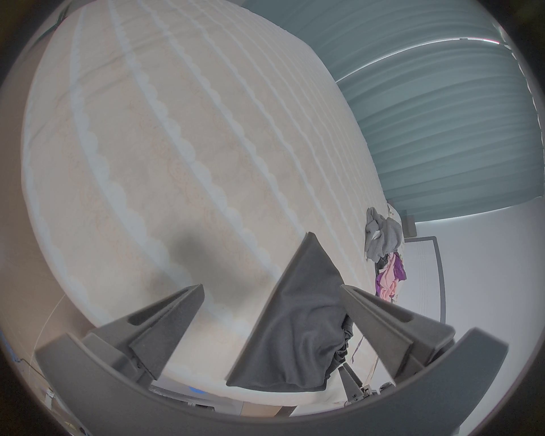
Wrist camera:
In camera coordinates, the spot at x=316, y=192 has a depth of 27.2 cm.
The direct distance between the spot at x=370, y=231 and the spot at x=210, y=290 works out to 52.0 cm.
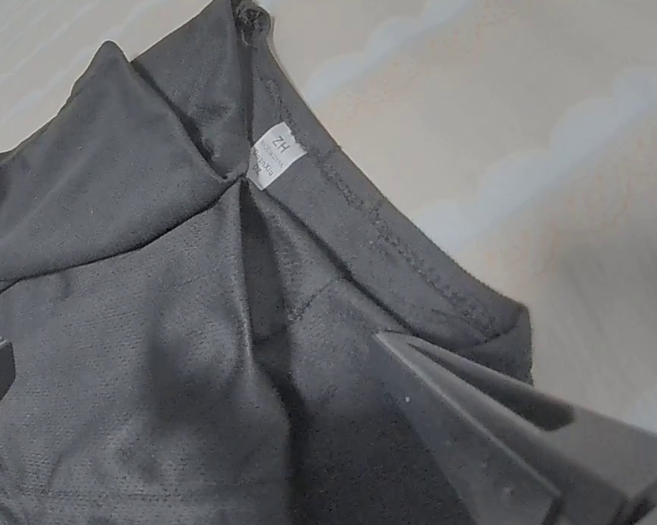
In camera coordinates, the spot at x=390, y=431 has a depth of 10.0 cm.
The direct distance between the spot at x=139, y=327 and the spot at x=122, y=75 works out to 13.0 cm.
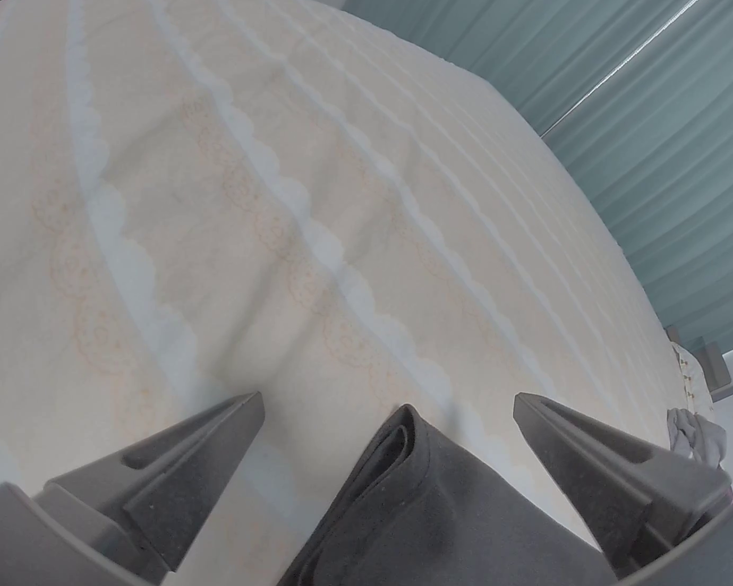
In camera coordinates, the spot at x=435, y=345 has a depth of 13.7 cm.
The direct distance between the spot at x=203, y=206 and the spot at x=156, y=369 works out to 6.7 cm.
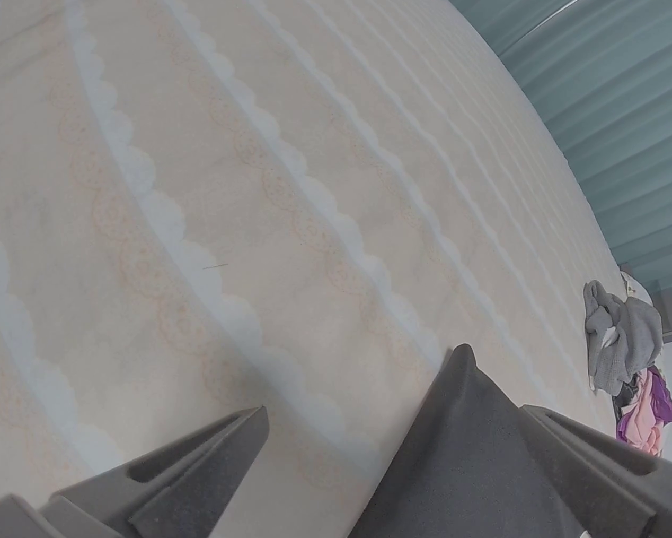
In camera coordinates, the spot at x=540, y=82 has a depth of 92.6 cm.
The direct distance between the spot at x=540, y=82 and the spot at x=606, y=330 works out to 129.4 cm.
